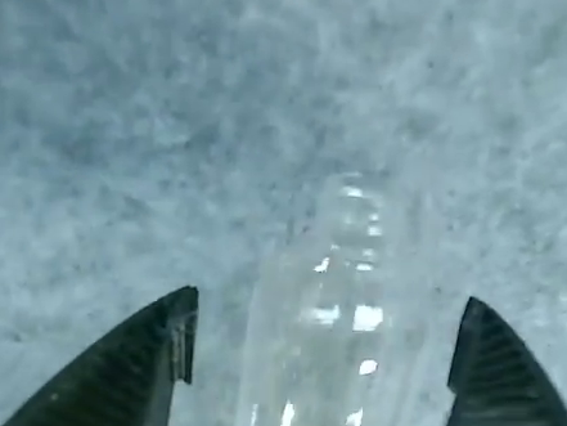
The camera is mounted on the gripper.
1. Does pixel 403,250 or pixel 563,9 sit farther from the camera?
pixel 403,250
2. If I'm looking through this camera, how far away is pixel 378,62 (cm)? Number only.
13.0
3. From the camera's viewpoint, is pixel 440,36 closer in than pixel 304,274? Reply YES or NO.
YES
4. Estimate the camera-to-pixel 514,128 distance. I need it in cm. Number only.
13.7
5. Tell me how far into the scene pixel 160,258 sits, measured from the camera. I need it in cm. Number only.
14.6
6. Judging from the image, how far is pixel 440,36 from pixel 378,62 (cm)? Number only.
1.4
